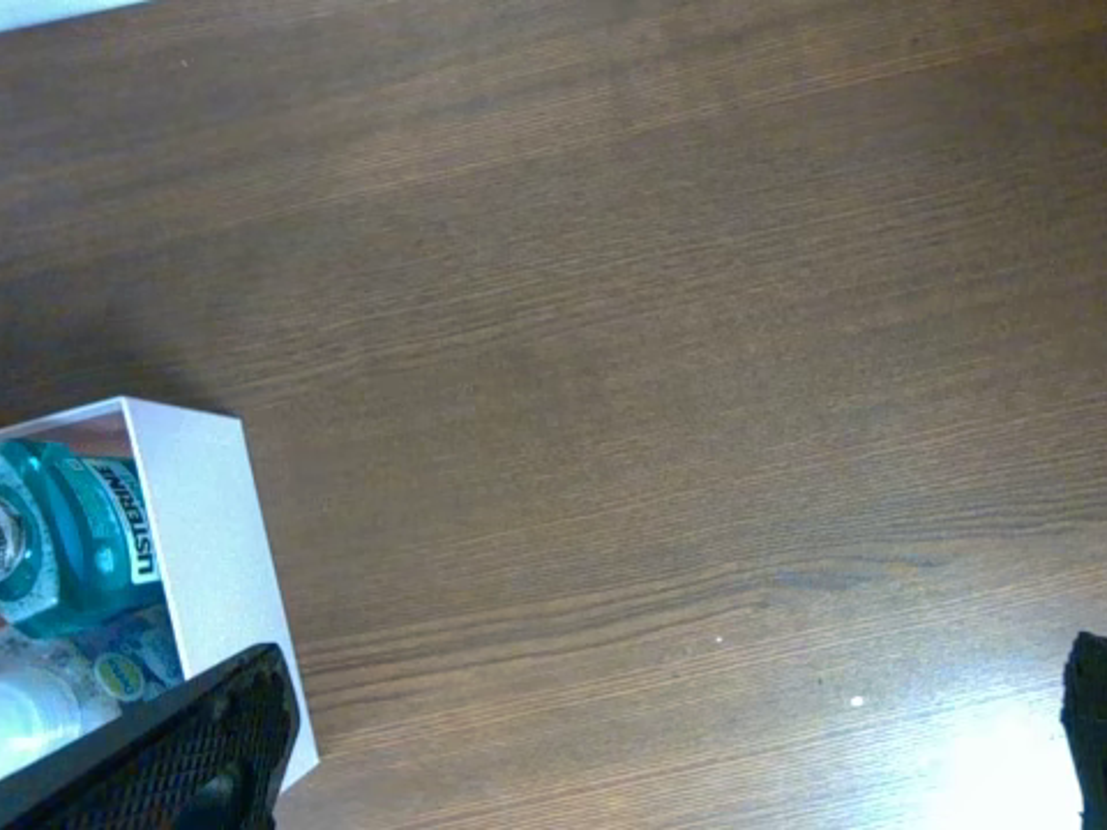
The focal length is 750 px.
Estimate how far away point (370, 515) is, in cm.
40.4
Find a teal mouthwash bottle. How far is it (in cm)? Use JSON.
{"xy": [38, 538], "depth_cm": 27.7}
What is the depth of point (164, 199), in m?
0.425
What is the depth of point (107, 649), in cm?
31.0
